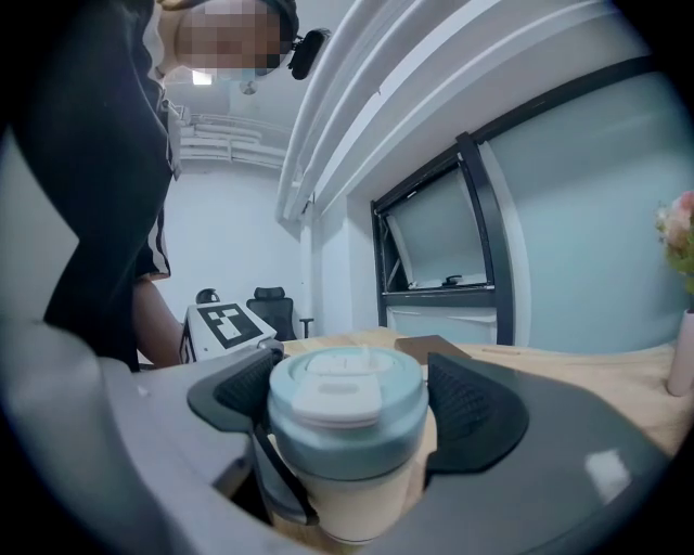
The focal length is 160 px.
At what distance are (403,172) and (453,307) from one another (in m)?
0.990

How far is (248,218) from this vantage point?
1907 mm

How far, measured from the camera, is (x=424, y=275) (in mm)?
1312

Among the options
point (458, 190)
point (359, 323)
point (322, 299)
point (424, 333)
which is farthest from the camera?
point (322, 299)

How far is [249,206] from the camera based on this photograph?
192.7cm

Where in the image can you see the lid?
(344, 400)

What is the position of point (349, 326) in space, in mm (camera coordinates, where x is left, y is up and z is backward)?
(0, -408, -1250)

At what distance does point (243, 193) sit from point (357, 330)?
2274 mm

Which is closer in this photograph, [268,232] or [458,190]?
[458,190]

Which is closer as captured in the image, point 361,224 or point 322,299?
point 361,224

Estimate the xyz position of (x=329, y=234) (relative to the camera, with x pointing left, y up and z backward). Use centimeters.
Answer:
(22.3, 43.7, -173.8)

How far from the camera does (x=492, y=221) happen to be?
0.601m

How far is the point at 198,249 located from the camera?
1.564 metres

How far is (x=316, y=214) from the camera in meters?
1.918

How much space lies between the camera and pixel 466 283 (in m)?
1.001

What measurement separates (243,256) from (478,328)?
2.361 m

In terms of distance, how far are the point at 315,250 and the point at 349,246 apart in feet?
2.406

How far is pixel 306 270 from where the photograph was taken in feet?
5.735
